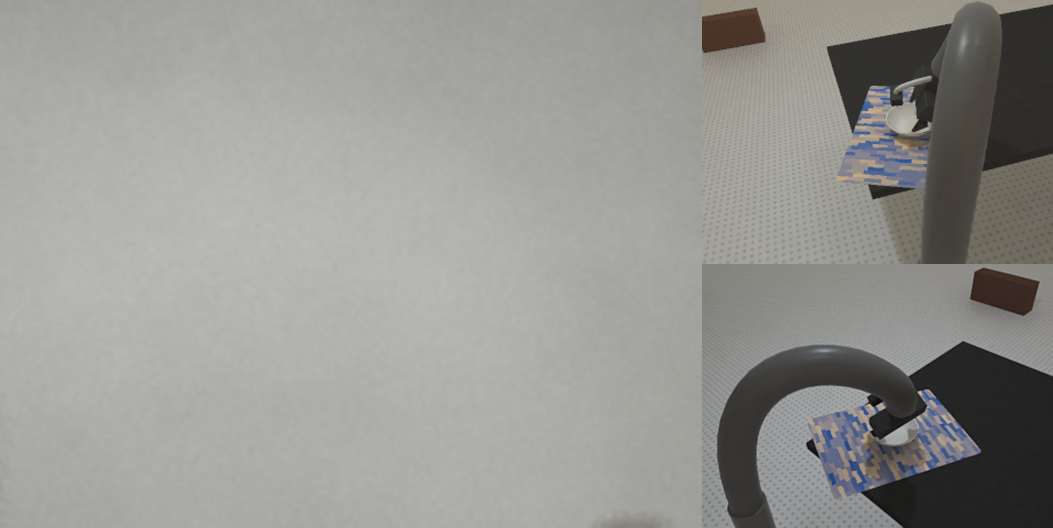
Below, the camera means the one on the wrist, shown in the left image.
> Please tell me the depth of the bowl near (x=193, y=310) as seen from the camera. Answer in mm.
110
> How far back from the lens is pixel (x=87, y=338) in mm?
106
> If I'm looking through this camera, how far away is pixel (x=389, y=42) in mm?
107
